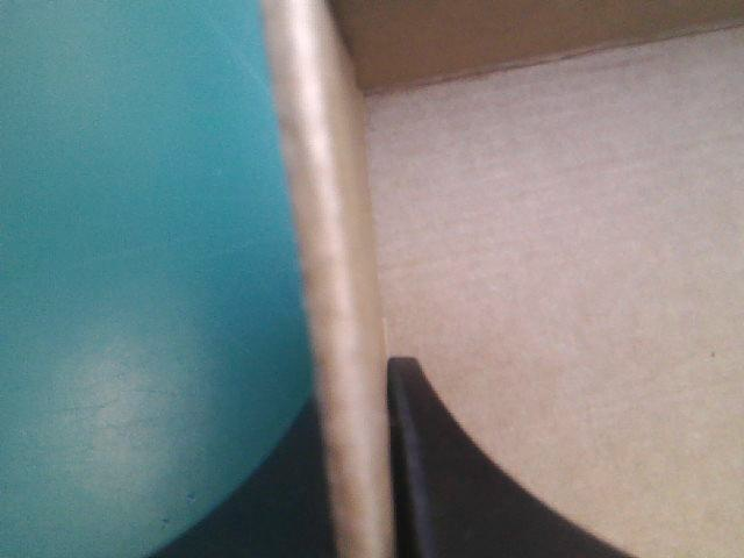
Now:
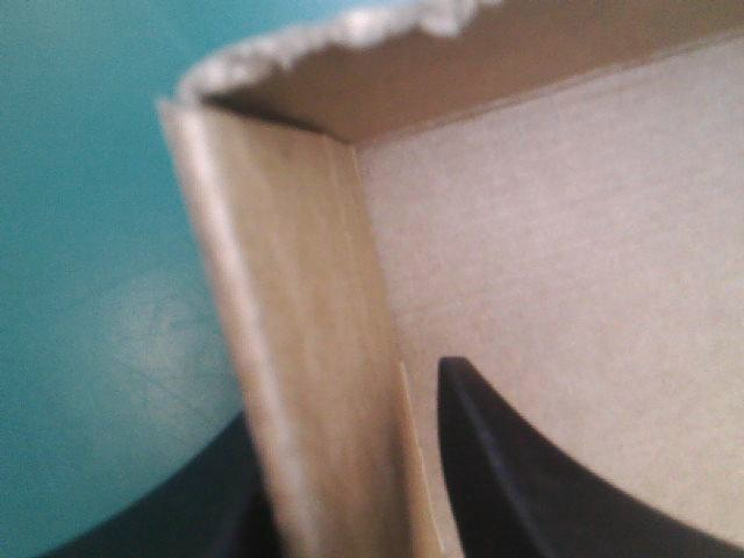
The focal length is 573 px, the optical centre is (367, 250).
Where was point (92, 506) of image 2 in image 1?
[165, 411]
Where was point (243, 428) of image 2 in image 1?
on the gripper
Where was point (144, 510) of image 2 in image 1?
on the gripper
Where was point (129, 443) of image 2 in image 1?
[203, 364]
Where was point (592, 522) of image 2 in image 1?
on the gripper
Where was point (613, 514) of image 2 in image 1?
on the gripper
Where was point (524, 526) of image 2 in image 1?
on the gripper
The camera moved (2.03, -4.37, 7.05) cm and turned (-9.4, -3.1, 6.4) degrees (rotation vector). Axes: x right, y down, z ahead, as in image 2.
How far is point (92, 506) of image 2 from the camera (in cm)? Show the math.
In image 1: (165, 411)
Lens distortion: small
Without the rotation = (165, 411) rotated by (9.4, 3.1, -6.4) degrees = (218, 330)
Disparity in y = 330 - 506 = -176 px
Pixels from centre = 330 - 250 = 80 px
Depth = (focal length × move down - pixels from centre × move ahead) / disparity = (573 × (-4.37) - 80 × 7.05) / (-176) = (-2504.01 - 564) / (-176) = -3068.01 / (-176) = 17.4 cm
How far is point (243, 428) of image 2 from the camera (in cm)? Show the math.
In image 1: it moves with the camera, so can't triangulate
Depth by eye ≈ 8.9 cm
